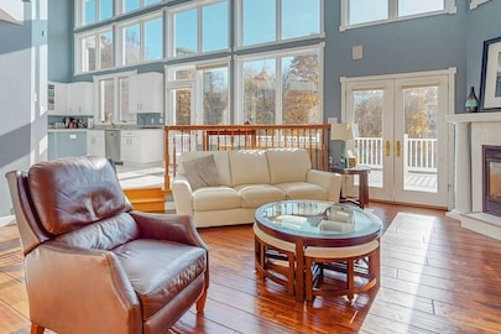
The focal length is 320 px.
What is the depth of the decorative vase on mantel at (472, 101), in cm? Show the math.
Edges: (471, 86), (471, 112)
Physical size ≈ 35.2 cm
Size in the image = 112 - 86 = 26 px
Distance = focal length · physical size / size in the image = 320 · 35.2 / 26 = 433.2 cm
